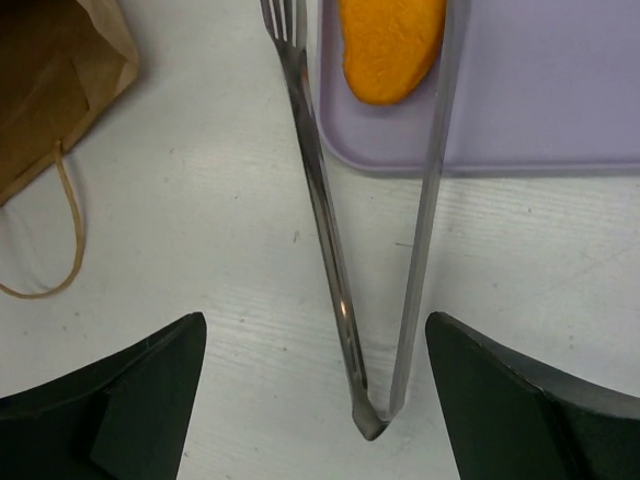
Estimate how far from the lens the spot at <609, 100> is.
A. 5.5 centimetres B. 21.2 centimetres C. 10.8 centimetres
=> B.
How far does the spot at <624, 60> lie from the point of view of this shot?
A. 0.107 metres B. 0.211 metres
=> B.
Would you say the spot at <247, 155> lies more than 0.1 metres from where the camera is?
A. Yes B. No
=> A.
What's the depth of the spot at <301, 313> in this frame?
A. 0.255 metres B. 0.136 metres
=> A.
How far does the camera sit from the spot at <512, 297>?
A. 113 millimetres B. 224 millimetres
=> B.
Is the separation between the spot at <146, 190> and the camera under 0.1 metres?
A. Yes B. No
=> B.
